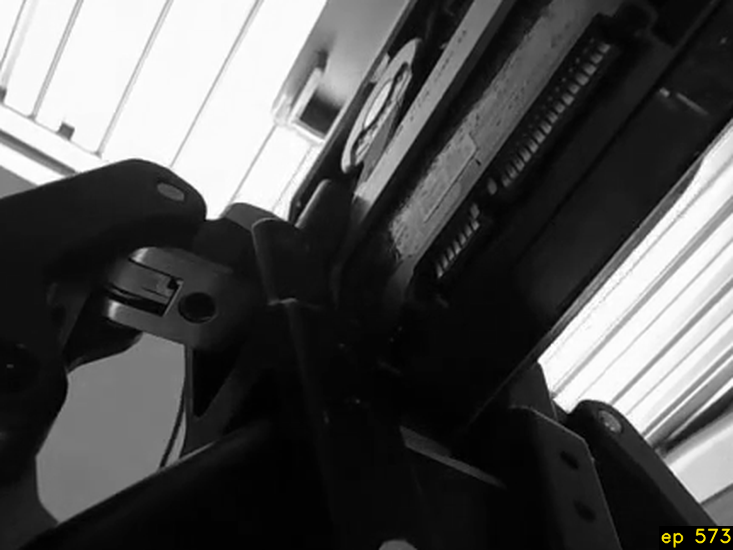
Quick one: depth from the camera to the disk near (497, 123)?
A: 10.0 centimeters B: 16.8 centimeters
A
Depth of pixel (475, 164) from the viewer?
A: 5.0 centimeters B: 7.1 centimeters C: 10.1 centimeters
C
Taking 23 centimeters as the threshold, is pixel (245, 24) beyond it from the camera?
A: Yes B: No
A
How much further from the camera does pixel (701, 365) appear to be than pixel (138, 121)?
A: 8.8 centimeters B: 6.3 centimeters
A
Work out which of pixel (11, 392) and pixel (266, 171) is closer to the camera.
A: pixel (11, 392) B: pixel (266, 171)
A
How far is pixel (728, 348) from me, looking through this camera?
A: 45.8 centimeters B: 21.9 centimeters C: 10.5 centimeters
A
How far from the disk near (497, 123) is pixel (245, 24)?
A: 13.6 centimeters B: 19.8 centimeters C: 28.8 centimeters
C
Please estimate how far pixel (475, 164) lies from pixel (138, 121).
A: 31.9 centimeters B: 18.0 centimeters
A
